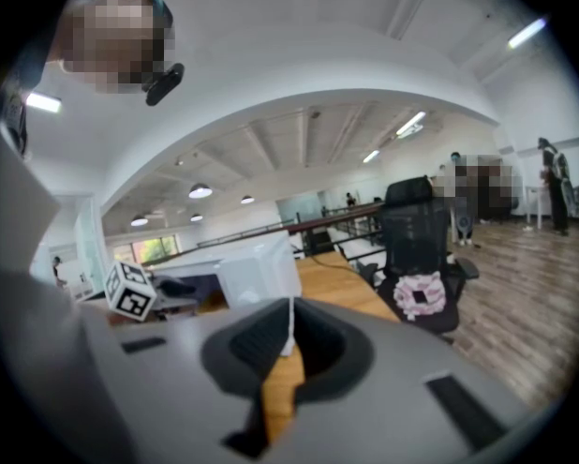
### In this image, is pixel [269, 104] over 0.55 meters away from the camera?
yes

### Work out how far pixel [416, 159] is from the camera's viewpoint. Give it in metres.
3.25 meters

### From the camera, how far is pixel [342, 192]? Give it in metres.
5.27 meters

